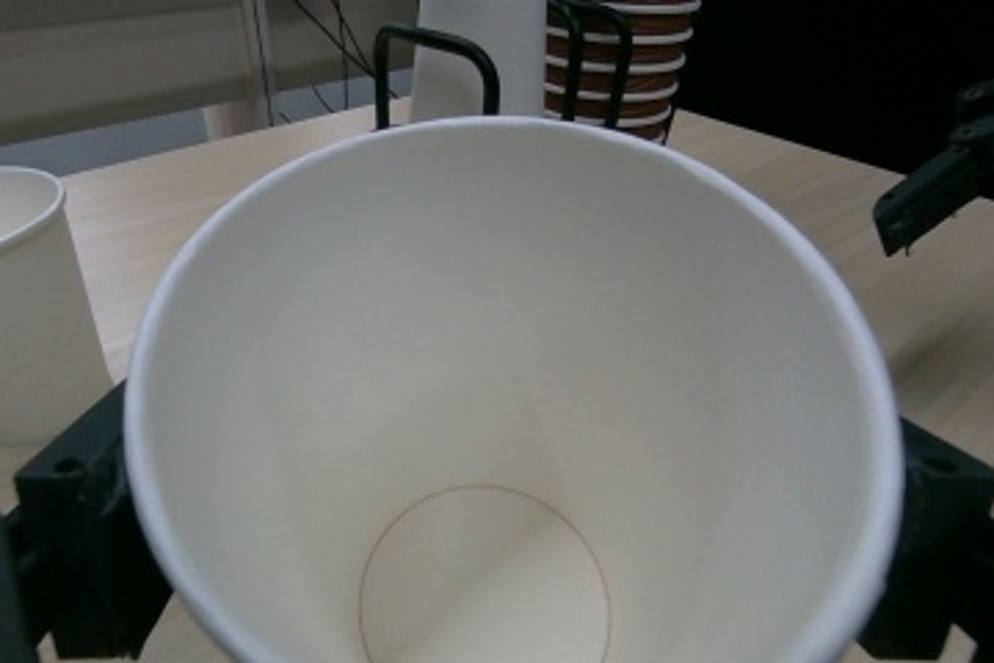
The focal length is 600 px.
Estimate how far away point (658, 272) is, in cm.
8.4
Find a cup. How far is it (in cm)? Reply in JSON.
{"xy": [514, 401], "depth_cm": 12.0}
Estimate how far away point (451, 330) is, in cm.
10.5
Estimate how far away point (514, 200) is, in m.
0.092
